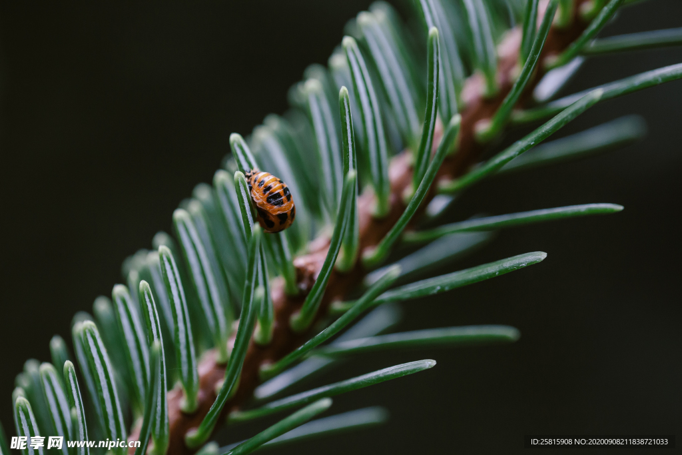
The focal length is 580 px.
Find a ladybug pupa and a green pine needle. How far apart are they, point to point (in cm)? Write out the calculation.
Ladybug pupa: at (271, 200), depth: about 5.4 cm
Green pine needle: at (511, 220), depth: about 5.4 cm
Gap across the image: about 2.3 cm
Depth gap = 5.4 - 5.4 = 0.0 cm
Distance = sqrt(gap across the image^2 + depth gap^2) = sqrt(2.3^2 + 0.0^2) = 2.3 cm
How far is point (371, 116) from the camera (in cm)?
5.5
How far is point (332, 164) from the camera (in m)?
0.062
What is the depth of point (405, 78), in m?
0.065
